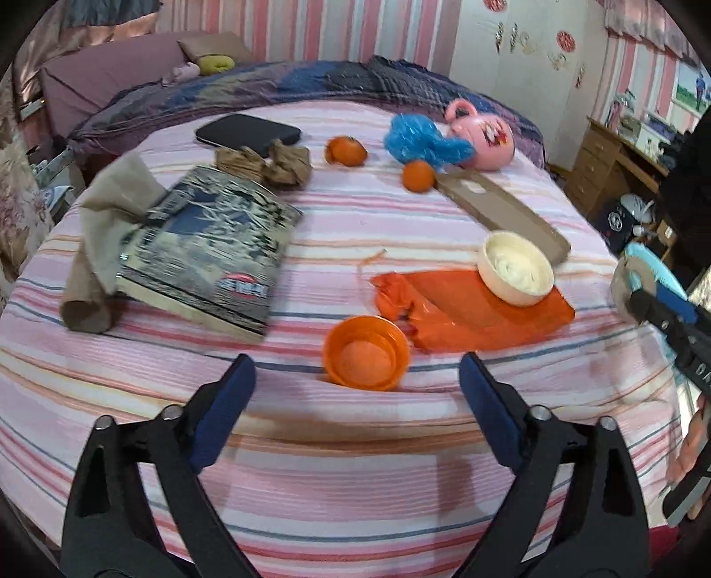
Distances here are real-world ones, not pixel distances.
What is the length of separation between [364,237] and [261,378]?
0.120m

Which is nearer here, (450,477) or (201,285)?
(450,477)

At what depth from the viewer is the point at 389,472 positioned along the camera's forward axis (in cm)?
9.5

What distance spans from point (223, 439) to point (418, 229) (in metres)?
0.189

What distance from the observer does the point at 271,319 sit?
142 mm

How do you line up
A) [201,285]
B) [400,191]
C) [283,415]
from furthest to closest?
[400,191] > [201,285] > [283,415]

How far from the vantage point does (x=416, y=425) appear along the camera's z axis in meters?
0.101

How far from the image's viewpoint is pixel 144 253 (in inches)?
4.47

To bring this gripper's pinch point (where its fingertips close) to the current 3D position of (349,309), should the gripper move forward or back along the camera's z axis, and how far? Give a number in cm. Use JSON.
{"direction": "forward", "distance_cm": 2.0}

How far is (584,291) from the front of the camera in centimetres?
18.0

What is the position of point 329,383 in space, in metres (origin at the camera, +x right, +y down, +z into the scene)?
(-0.011, 0.043, 0.114)

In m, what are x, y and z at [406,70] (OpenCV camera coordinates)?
(0.350, -1.443, 1.438)

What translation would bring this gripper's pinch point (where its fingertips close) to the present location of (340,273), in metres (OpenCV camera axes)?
(-0.009, -0.041, 0.038)

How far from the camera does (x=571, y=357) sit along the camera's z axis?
137 mm

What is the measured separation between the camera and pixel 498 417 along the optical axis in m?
0.071

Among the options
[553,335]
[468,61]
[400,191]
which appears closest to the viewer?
[553,335]

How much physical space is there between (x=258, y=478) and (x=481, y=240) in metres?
0.219

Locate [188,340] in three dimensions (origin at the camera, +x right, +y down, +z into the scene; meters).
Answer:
(-0.089, 0.031, 0.125)

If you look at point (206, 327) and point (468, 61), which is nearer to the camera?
point (206, 327)

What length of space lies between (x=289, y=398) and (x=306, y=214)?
144 millimetres

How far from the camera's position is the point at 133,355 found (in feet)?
0.363

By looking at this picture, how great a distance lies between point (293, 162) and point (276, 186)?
2.6 centimetres

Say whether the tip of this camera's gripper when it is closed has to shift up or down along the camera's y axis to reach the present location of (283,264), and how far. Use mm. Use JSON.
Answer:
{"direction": "up", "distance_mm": 47}

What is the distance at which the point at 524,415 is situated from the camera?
0.065m

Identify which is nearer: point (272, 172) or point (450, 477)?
point (450, 477)

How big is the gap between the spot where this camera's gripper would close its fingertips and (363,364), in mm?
6

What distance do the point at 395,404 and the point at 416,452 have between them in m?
0.026
